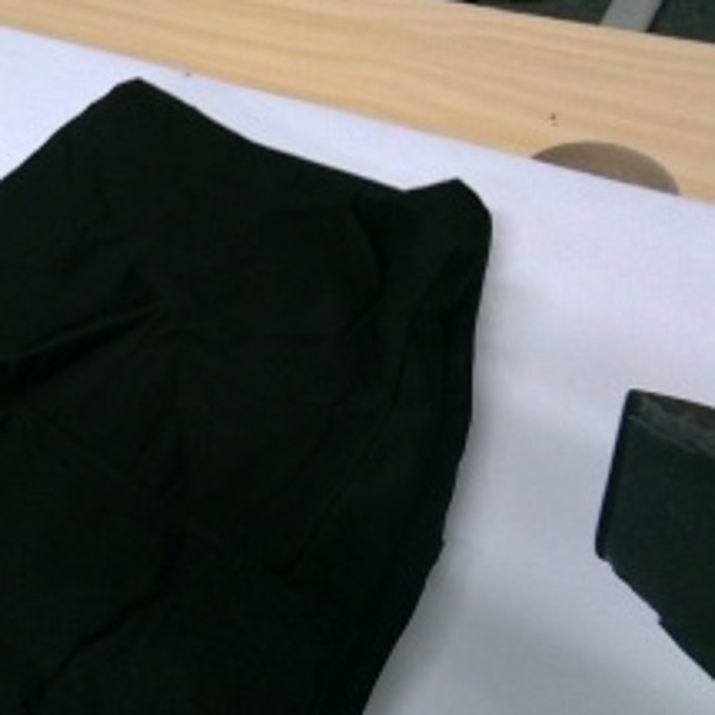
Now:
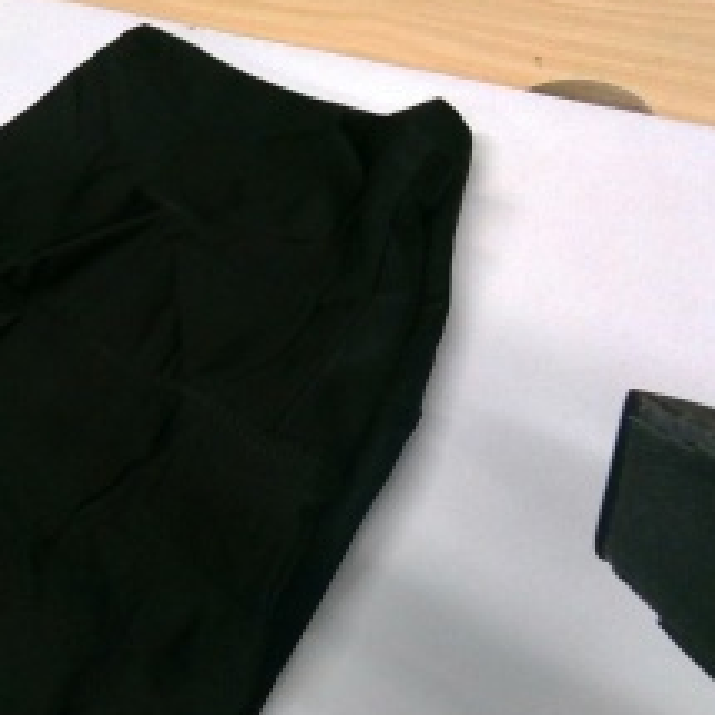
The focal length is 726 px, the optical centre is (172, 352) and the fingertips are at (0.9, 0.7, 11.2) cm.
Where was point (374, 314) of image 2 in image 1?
[393, 430]
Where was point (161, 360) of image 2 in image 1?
[163, 481]
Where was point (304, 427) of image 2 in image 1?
[320, 569]
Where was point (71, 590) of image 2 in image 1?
out of view
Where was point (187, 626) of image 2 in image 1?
out of view
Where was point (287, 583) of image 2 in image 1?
out of view
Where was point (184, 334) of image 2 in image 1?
[188, 449]
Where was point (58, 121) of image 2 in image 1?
[45, 187]
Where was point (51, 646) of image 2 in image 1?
out of view
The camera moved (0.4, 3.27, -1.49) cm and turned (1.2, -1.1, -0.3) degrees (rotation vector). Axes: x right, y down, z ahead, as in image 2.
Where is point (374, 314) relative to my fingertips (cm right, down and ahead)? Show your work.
In image 1: (393, 430)
Lens distortion: small
Corrected for the turn = (393, 430) rotated by (-1.2, 1.1, 0.3) degrees = (408, 447)
Shift in y = 447 − 314 = 133 px
Pixels from centre = 447 − 352 = 95 px
Depth = (focal length × move down − pixels from centre × move ahead) ÷ shift = (726 × 3.27 − 95 × (-1.49)) ÷ 133 = (2374.02 − (-141.55)) ÷ 133 = 2515.57 ÷ 133 = 18.9 cm
Right of the camera = (x − centre x) × depth ÷ focal length = (374 − 172) × 18.9 ÷ 726 = 5.3 cm
Down from the camera = (y − centre y) × depth ÷ focal length = (314 − 352) × 18.9 ÷ 726 = -1.0 cm
Offset = (right, down, depth) − fingertips = (5.3, -1.0, 18.9) − (0.9, 0.7, 11.2) = (4.4, -1.7, 7.7) cm
Between the fingers? no
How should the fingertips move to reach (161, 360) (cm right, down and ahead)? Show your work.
In image 1: (163, 481)
Lens distortion: small
Corrected for the turn = (163, 481) rotated by (-1.2, 1.1, 0.3) degrees = (176, 497)
Shift in y = 497 − 360 = 137 px
Pixels from centre = 497 − 352 = 145 px
Depth = (focal length × move down − pixels from centre × move ahead) ÷ shift = (726 × 3.27 − 145 × (-1.49)) ÷ 137 = (2374.02 − (-216.05)) ÷ 137 = 2590.07 ÷ 137 = 18.9 cm
Right of the camera = (x − centre x) × depth ÷ focal length = (161 − 172) × 18.9 ÷ 726 = -0.3 cm
Down from the camera = (y − centre y) × depth ÷ focal length = (360 − 352) × 18.9 ÷ 726 = 0.2 cm
Offset = (right, down, depth) − fingertips = (-0.3, 0.2, 18.9) − (0.9, 0.7, 11.2) = (-1.2, -0.5, 7.7) cm
Between the fingers? no
